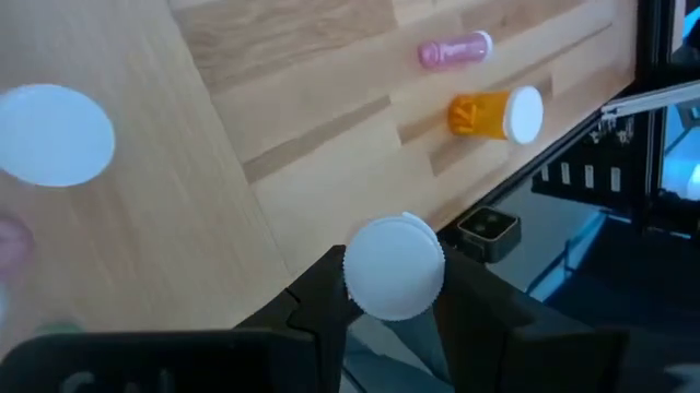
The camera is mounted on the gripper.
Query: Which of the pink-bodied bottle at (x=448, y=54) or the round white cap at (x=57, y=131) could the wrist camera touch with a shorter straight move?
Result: the round white cap
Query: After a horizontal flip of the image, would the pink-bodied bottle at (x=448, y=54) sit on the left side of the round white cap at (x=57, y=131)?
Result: yes
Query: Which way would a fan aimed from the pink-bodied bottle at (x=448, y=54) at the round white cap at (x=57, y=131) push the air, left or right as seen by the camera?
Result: left
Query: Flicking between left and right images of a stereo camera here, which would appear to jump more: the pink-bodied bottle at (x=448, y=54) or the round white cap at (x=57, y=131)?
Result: the round white cap
